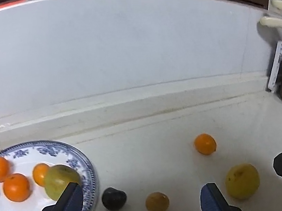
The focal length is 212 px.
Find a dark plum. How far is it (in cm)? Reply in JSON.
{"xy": [114, 199], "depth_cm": 24.5}
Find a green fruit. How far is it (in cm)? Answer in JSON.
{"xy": [59, 180], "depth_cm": 23.6}
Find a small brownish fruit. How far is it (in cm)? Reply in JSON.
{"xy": [156, 203], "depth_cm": 24.0}
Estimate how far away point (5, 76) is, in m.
0.289
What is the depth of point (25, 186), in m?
0.248
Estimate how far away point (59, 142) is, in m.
0.342
